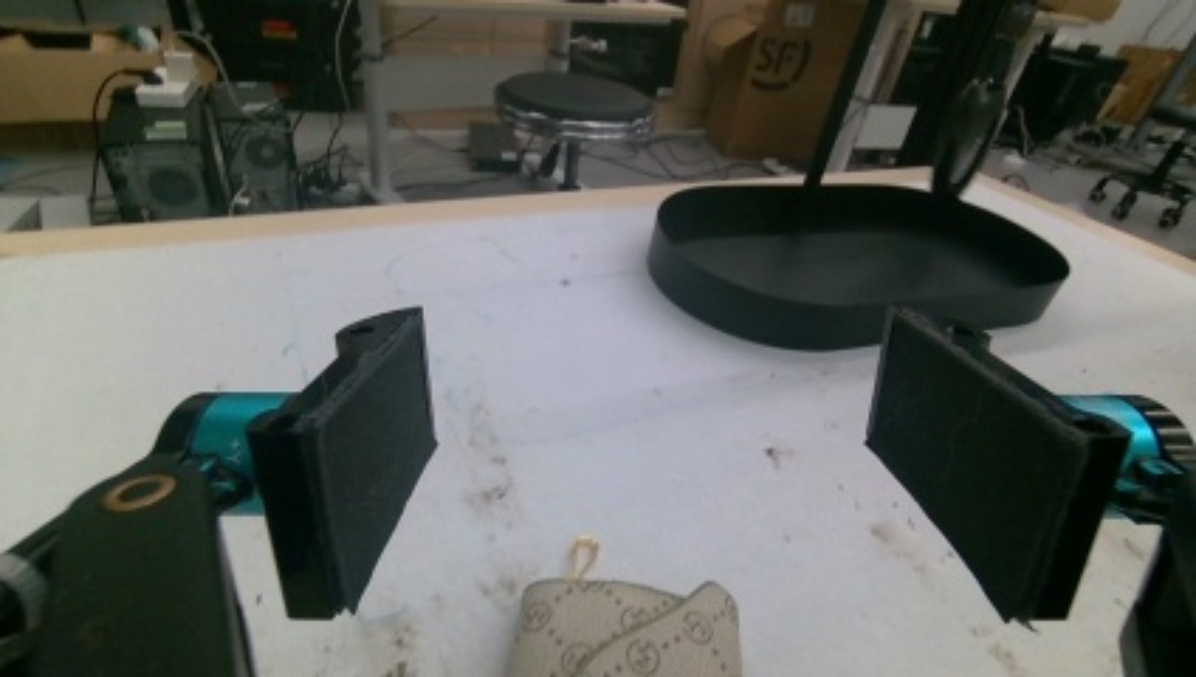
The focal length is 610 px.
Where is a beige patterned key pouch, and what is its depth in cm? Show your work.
Location: (605, 627)
Edge pixels: (520, 623), (737, 623)
Size in the image = 737 - 520 = 217 px
True size: about 6.0 cm
Depth = focal length * true size / size in the image = 610 * 6.0 / 217 = 16.9 cm
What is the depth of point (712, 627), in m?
0.166
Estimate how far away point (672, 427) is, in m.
0.269
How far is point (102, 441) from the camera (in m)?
0.224
